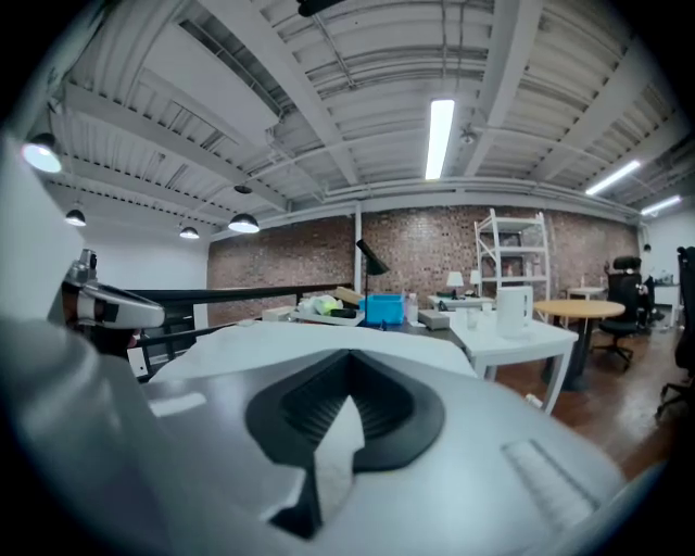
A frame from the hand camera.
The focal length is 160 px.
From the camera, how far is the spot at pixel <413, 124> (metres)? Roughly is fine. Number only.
1.58
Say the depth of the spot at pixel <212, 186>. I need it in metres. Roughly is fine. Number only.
2.74
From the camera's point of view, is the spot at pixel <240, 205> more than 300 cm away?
yes
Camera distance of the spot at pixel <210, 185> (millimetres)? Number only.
2681
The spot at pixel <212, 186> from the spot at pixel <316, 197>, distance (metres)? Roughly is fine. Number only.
2.45
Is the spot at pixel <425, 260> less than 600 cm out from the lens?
yes
